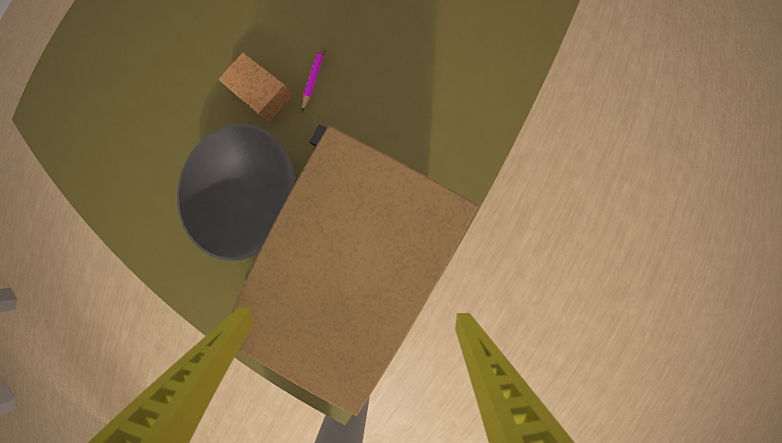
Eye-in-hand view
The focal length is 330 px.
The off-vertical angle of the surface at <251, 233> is 51°.
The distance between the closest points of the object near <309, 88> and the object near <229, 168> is 5.7 cm.
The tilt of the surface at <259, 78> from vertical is 90°.
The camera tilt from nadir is 2°.
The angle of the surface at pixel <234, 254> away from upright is 21°.
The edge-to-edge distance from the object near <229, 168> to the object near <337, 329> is 5.2 cm.
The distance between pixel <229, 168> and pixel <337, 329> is 30.8 cm.
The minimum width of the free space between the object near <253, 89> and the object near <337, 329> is 15.2 cm.
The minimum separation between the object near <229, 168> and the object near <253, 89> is 2.3 cm.
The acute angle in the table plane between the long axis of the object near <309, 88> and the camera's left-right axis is 78°.
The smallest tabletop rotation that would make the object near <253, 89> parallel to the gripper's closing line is 40°.
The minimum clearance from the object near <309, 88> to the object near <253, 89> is 1.4 cm.
